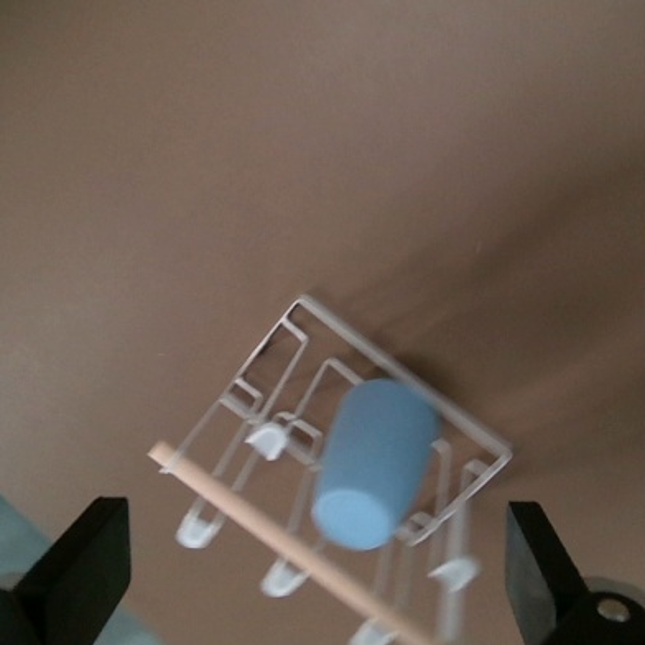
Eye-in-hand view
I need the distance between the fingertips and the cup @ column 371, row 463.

10.7 in

